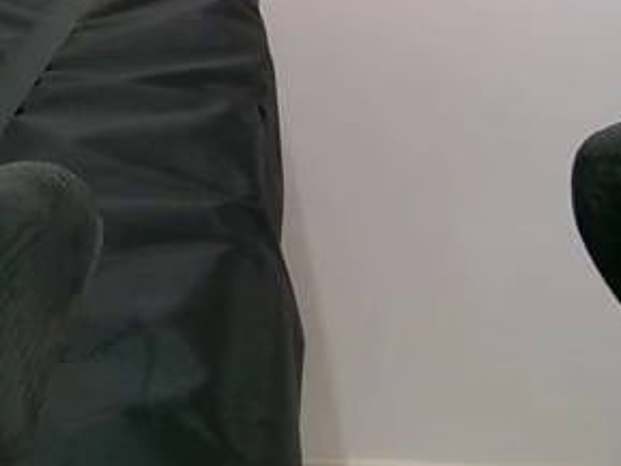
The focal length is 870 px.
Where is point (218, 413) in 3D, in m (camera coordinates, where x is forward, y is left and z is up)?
(0.236, 0.025, -0.047)

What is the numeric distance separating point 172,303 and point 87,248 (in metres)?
0.168

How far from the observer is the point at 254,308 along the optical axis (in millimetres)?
276

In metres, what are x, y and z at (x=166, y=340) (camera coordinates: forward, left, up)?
(0.250, 0.041, -0.030)

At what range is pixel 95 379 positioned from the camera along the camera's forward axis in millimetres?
232

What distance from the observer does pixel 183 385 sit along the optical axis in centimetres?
23.8

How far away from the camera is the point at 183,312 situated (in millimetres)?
261

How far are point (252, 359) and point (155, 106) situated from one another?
162 mm

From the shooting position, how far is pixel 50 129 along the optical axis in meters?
0.349

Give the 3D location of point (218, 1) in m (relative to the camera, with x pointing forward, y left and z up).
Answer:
(0.512, 0.056, 0.140)

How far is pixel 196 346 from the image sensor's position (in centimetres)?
25.1

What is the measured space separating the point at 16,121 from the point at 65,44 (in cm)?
9.7

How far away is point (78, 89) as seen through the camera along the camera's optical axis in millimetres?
390

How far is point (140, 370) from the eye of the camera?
0.238 metres

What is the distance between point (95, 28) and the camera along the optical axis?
1.501 feet
